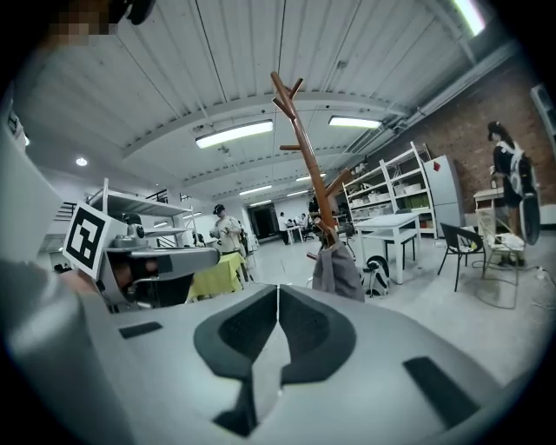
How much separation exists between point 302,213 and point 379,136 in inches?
138.19

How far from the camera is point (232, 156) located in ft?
8.81

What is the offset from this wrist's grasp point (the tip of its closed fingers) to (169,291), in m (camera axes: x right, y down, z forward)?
(-0.138, 0.040, 0.024)

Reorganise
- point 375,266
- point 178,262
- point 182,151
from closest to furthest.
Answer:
1. point 178,262
2. point 375,266
3. point 182,151

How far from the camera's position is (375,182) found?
3371 mm

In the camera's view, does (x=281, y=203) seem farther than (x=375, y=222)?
Yes

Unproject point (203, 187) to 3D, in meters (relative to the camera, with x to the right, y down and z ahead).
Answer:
(-2.396, -1.060, 3.734)

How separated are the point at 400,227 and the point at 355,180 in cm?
255.5

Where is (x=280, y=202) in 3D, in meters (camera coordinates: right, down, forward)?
(0.007, -0.700, 5.054)

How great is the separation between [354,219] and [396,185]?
179.9 centimetres

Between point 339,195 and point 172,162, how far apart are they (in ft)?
17.91

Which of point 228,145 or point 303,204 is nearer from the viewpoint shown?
point 228,145

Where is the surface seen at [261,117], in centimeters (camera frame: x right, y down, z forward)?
(-30.5, -166.2, 178.9)

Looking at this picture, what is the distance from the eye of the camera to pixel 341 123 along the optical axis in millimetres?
1783

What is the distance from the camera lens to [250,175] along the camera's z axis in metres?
3.88

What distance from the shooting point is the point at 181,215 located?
8.735 ft

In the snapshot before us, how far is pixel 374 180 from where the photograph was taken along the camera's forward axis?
11.106 ft

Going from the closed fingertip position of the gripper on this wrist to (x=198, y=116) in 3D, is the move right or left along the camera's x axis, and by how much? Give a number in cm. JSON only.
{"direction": "left", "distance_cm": 105.2}

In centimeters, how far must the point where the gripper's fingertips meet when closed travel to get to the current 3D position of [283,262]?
343.1

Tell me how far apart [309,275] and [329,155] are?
3176 millimetres

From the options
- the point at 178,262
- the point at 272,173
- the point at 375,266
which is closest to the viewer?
the point at 178,262

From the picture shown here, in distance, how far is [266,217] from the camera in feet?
17.64

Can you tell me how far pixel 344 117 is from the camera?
1653 mm

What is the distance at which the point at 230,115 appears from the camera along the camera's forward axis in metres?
1.39

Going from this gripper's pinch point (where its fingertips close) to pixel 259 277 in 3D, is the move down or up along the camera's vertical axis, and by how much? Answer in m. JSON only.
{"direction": "down", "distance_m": 1.171}

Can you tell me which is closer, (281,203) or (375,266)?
(375,266)

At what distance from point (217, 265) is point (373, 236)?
7.139ft
